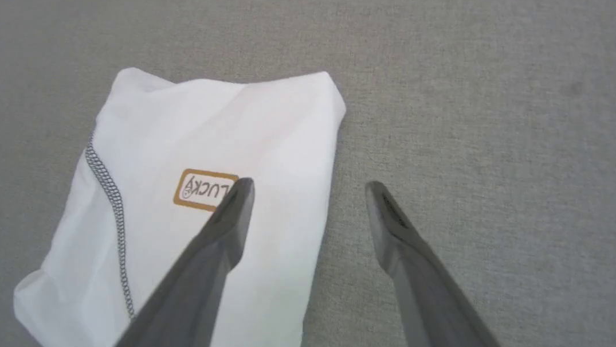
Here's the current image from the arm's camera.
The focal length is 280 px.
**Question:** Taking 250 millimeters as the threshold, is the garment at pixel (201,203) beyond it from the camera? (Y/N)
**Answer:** N

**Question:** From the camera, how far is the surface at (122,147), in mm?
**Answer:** 183

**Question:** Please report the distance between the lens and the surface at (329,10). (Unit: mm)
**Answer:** 215

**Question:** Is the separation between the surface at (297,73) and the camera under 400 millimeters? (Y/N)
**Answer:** Y

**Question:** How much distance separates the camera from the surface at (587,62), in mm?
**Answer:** 170

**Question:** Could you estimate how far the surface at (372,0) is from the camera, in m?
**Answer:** 0.210

